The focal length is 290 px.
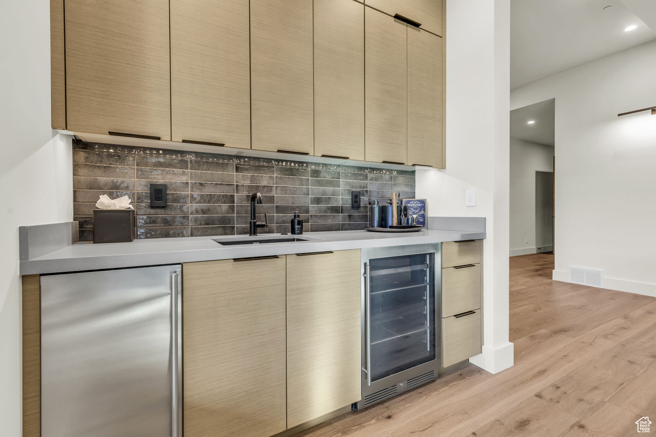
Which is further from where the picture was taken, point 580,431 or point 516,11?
point 516,11

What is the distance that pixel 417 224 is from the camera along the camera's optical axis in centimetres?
256

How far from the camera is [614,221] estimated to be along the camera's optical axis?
13.5 feet

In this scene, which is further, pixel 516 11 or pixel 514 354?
pixel 516 11

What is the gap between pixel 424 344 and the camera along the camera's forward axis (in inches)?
75.0

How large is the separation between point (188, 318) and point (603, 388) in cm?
248

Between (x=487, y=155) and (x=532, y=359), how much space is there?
1.58m

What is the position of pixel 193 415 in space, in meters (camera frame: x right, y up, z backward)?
(-0.55, -0.81, -1.19)

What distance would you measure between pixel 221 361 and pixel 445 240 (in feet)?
4.85

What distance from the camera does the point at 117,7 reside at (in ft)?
4.45

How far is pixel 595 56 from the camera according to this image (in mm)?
4188

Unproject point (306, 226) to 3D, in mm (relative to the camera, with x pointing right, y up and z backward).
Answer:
(-166, -58, -2201)

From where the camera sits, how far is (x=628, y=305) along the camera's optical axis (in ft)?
11.3

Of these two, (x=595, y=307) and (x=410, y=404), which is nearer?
(x=410, y=404)

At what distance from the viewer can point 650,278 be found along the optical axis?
3801 millimetres

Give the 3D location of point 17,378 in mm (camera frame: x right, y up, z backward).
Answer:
(-1007, -519, -940)

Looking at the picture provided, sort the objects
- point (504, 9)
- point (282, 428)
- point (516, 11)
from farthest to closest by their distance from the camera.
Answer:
point (516, 11), point (504, 9), point (282, 428)

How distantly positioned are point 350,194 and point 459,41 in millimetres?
1494

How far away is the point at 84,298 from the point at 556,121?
6.25 m

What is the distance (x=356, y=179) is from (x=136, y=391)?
6.30 feet

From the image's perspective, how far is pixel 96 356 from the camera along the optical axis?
1047 millimetres

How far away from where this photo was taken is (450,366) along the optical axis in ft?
6.77

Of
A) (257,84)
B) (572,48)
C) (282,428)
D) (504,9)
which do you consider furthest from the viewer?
(572,48)
